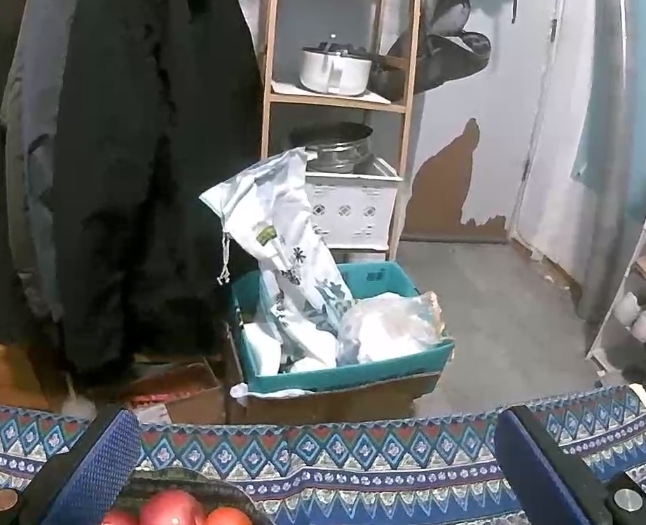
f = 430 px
- what is distance between the desk at (423, 512) and point (327, 51)
I need it in millimeters. A rough figure will do.
- About 820 millimeters.
- The desk at (423, 512): more than 600 millimeters from the lens or not? (yes/no)
- No.
- Point (62, 90) or point (125, 385): which one is nearer the camera?
- Point (62, 90).
